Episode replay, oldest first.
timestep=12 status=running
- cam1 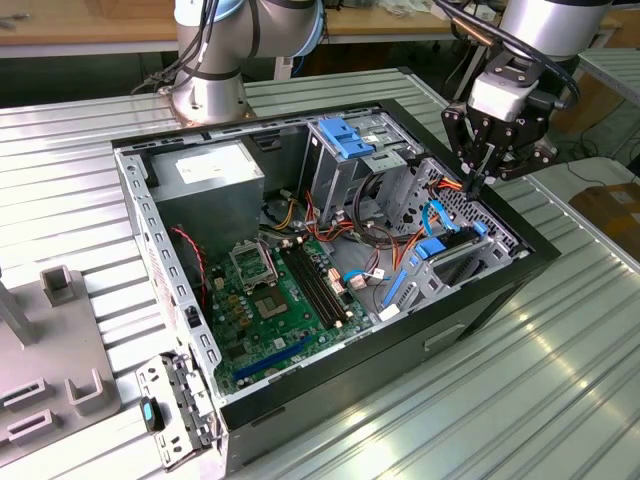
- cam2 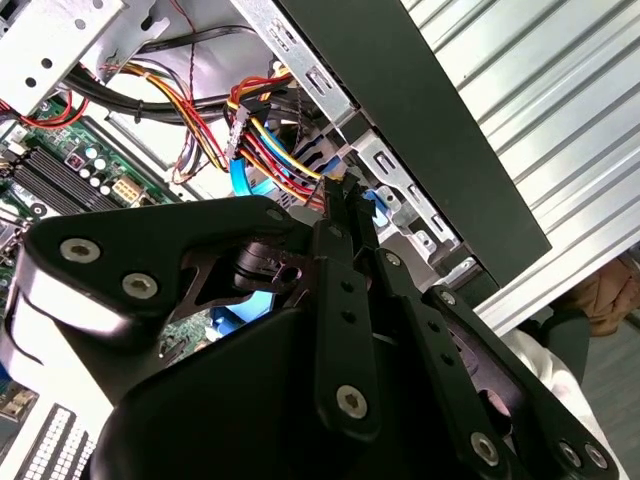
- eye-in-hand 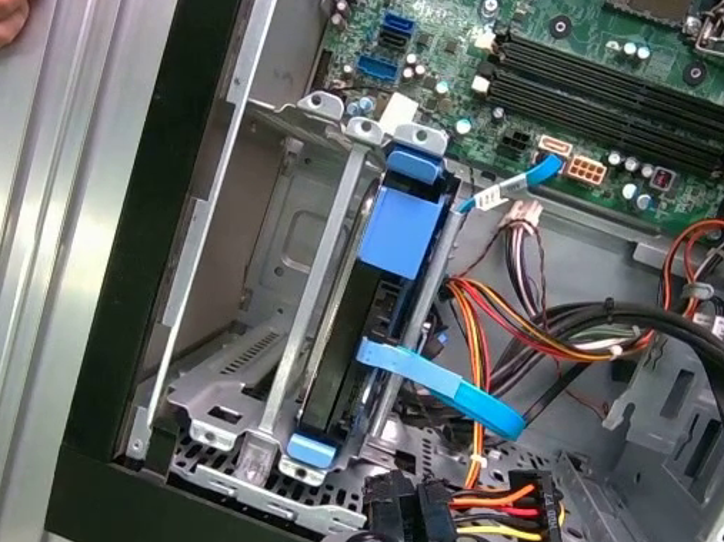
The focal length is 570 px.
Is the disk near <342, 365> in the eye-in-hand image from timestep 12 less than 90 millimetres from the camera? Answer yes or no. no
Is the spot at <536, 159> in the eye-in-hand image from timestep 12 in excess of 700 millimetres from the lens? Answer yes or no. no
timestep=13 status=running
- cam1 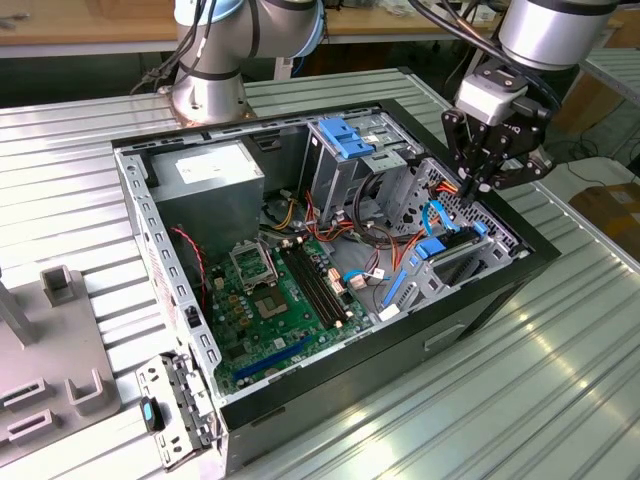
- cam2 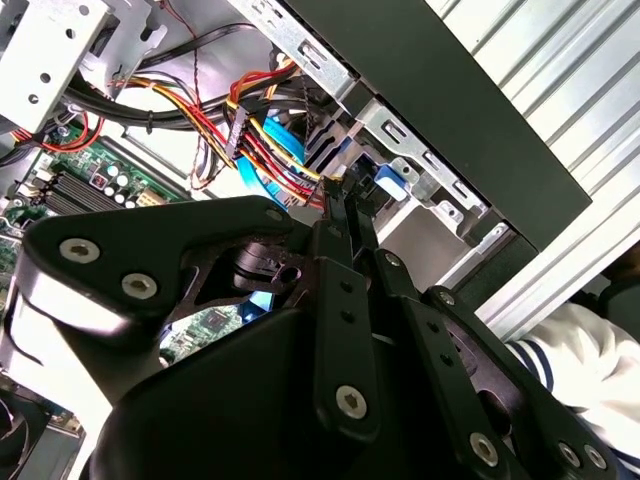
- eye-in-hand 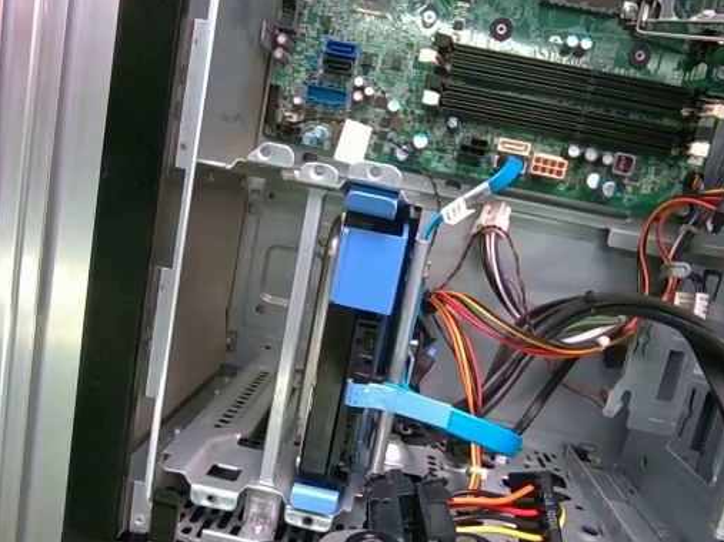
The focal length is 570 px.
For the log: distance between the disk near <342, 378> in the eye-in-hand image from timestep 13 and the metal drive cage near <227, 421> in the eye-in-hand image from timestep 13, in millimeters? 85 millimetres
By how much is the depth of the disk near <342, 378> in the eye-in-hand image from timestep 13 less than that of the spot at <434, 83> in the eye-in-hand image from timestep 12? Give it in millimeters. 121 millimetres
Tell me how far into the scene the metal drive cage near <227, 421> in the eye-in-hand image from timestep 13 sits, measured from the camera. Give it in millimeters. 254 millimetres
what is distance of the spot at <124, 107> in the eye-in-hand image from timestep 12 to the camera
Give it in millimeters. 357 millimetres
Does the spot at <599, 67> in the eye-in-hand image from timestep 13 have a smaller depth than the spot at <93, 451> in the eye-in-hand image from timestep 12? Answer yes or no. no
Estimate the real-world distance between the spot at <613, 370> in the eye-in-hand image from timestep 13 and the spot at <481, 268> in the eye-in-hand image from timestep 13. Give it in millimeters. 104 millimetres
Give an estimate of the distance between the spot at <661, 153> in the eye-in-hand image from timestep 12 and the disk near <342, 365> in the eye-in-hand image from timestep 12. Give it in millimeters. 221 millimetres
